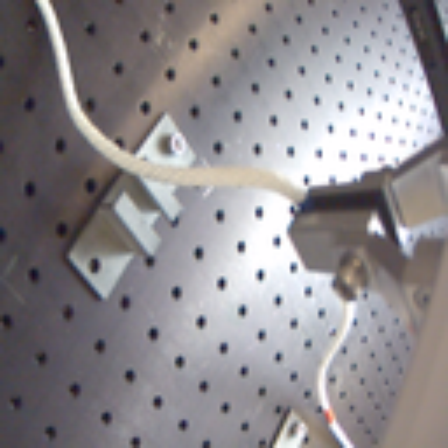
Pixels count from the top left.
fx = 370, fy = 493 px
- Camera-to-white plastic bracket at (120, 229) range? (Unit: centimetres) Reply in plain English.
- The white plastic bracket at (120, 229) lies at roughly 19.2 cm from the camera.
